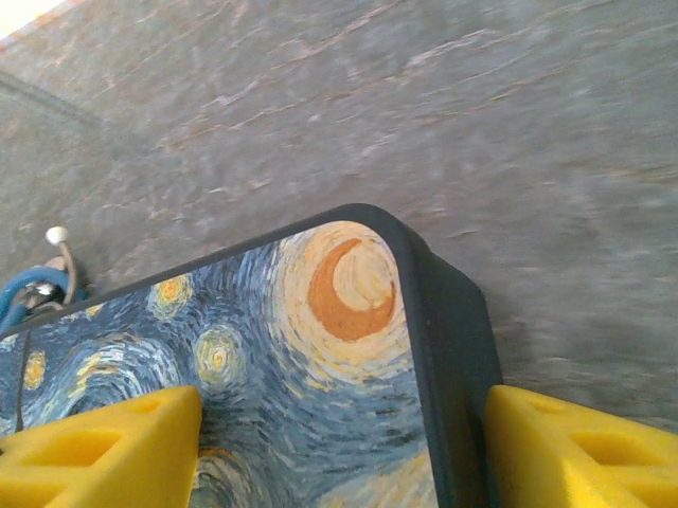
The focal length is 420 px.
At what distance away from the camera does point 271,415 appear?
0.09 metres

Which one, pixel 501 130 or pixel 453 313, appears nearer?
pixel 453 313

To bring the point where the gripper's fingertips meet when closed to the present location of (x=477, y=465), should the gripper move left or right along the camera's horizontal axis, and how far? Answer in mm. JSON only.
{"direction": "right", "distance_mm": 26}

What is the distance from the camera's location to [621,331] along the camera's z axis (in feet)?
0.39

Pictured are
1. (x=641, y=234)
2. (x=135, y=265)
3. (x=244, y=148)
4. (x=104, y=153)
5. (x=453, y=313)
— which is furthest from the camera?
(x=104, y=153)

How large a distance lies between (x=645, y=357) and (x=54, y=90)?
471mm

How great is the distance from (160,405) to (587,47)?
0.17 meters

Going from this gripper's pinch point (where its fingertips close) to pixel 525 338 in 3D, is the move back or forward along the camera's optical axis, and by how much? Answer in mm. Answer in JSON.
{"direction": "forward", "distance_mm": 38}

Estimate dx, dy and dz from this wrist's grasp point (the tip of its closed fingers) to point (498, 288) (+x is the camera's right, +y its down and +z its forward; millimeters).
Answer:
(52, -22, 46)

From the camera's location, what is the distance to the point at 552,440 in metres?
0.07

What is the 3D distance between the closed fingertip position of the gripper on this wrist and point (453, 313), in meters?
0.03

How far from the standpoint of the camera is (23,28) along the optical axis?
1.541ft

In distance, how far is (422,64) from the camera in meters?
0.17

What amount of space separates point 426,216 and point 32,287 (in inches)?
10.35

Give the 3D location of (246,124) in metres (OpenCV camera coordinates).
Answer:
(-0.053, -0.069, 0.225)

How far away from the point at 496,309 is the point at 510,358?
0.053 ft

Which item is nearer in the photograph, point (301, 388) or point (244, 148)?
point (301, 388)

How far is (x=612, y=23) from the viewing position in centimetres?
13.9

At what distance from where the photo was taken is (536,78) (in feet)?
0.49

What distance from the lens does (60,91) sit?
0.37 metres

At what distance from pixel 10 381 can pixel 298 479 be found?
0.12m

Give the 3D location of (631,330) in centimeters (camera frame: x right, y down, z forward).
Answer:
(8.3, 2.3, 11.8)

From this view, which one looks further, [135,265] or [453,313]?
[135,265]

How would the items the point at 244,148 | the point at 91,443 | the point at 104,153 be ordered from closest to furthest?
the point at 91,443, the point at 244,148, the point at 104,153

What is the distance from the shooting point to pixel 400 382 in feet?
0.24

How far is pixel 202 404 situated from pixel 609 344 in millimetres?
113

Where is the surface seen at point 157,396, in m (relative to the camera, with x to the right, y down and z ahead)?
(-0.038, 0.030, 0.084)
